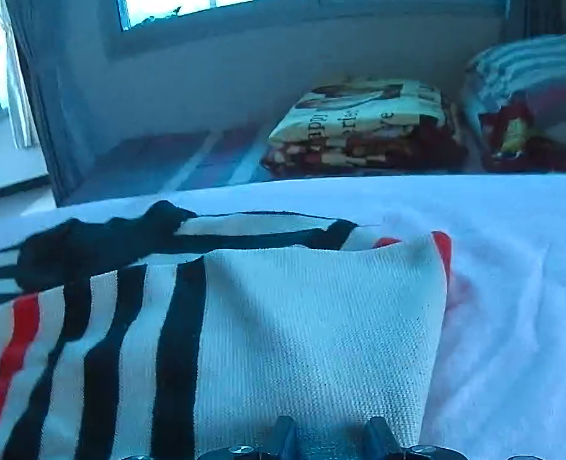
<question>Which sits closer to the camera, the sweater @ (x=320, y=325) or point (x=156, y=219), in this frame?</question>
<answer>sweater @ (x=320, y=325)</answer>
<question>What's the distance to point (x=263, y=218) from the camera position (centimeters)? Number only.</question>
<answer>30.3</answer>
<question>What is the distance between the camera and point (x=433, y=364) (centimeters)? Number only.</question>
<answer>17.2</answer>
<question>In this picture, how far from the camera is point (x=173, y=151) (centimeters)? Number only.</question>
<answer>158.4</answer>
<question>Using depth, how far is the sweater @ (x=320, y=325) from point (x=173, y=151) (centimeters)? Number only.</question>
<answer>148.6</answer>
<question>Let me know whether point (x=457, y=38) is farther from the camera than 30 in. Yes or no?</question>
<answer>Yes.</answer>
